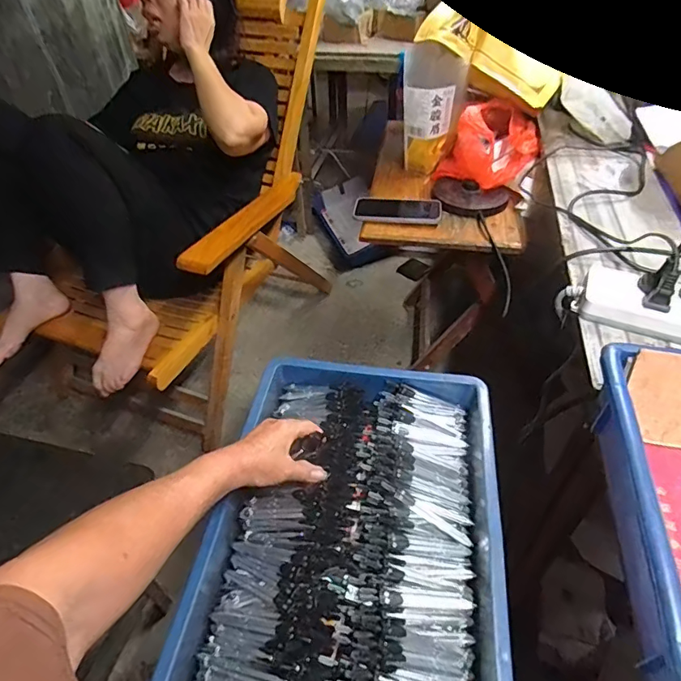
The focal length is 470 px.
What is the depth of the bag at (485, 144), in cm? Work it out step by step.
Edges: (439, 160), (535, 160)
Actual size ~ 18.8 cm
Size in pixels = 535 - 439 = 96 px
Distance = focal length * actual size / size in pixels = 470 * 18.8 / 96 = 92.0 cm
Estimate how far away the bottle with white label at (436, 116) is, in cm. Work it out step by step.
Edges: (430, 41), (430, 175)
Actual size ~ 26.4 cm
Size in pixels = 175 - 41 = 134 px
Distance = focal length * actual size / size in pixels = 470 * 26.4 / 134 = 92.6 cm
